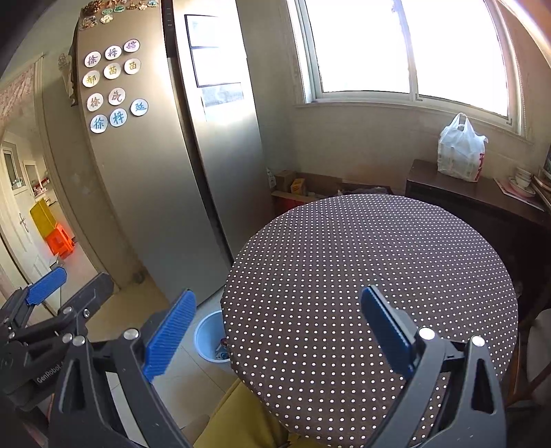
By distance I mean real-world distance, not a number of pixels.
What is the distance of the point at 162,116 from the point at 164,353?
37.15 inches

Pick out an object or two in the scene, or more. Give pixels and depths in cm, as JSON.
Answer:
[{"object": "dotted table", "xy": [371, 280], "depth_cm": 30.8}]

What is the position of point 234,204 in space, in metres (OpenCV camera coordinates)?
(-0.242, -0.146, 1.180)

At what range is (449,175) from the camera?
74.5cm

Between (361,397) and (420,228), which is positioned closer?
(361,397)

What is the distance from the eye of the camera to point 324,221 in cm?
47.1

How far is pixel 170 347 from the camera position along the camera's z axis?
7.6cm

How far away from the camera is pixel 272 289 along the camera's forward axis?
330mm

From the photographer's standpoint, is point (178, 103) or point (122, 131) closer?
point (122, 131)

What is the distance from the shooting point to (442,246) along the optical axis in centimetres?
33.0

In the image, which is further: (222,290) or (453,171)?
(222,290)

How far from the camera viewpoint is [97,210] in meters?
1.106

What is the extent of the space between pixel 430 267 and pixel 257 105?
168.1 centimetres

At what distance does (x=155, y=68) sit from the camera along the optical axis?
0.580 m

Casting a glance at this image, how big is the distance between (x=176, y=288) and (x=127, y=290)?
2.490 ft

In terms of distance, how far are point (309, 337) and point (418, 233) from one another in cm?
31.8

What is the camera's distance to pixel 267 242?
0.436m

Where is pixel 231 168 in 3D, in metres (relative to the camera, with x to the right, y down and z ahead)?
(-0.249, -0.336, 1.091)
